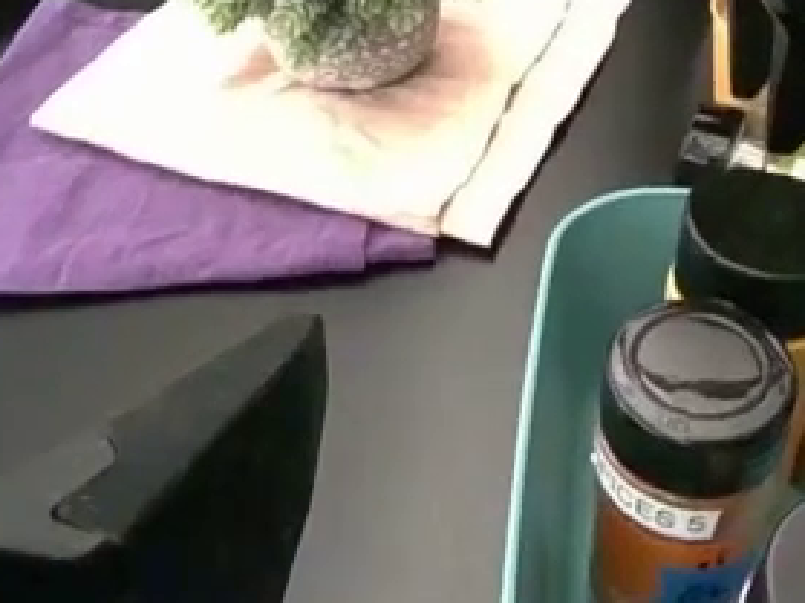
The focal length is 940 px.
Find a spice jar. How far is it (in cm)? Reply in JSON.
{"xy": [699, 388], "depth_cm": 21.3}
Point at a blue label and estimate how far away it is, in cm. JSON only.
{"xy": [699, 590], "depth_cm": 23.6}
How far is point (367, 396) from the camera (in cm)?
34.6
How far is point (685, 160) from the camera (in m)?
0.40
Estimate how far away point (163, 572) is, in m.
0.07
